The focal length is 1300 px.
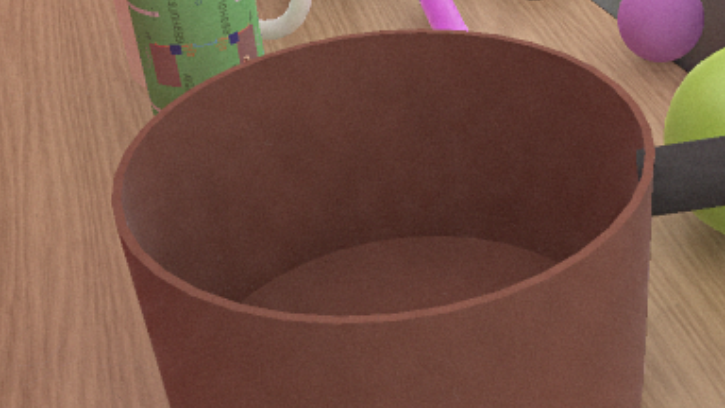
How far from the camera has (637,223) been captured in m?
0.379

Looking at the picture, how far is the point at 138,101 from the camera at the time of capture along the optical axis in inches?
25.95

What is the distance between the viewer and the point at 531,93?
0.475 m

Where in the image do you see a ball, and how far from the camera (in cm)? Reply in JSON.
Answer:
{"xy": [661, 17], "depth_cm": 60.8}

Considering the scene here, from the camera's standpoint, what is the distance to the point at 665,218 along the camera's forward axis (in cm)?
52.9

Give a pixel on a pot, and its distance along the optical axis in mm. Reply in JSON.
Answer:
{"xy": [463, 214], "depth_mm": 521}

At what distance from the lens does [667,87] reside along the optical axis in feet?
2.024

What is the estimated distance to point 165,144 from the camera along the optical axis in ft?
1.482

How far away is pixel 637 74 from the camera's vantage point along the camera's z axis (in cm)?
63.1

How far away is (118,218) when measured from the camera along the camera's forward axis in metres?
0.400
